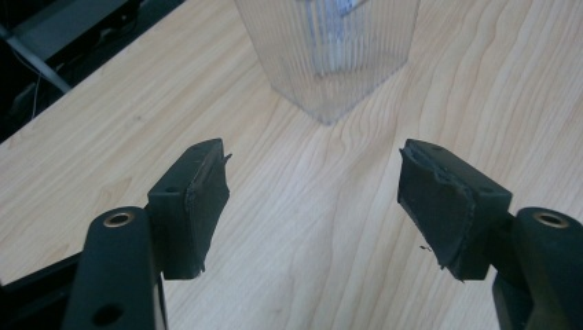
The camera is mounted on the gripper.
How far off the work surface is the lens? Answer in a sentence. The camera is 18.3 centimeters above the work surface.
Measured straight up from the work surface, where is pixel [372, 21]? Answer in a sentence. Pixel [372, 21] is 6.5 centimeters above the work surface.
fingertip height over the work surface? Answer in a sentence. To bring its tips level with the work surface, the hand must descend 8.5 centimeters.
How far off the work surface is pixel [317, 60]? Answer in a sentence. Pixel [317, 60] is 6.1 centimeters above the work surface.
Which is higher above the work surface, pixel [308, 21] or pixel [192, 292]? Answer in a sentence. Of pixel [308, 21] and pixel [192, 292], pixel [308, 21] is higher.
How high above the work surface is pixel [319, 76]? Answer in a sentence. Pixel [319, 76] is 4.9 centimeters above the work surface.
